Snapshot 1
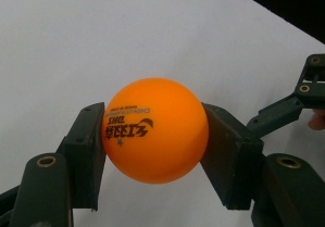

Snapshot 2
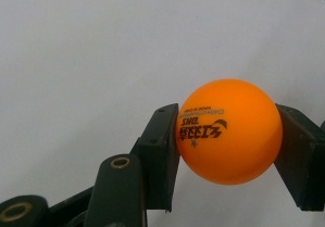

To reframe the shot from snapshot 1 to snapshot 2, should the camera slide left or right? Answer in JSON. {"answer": "left"}
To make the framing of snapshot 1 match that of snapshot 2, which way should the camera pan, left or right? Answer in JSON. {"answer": "left"}
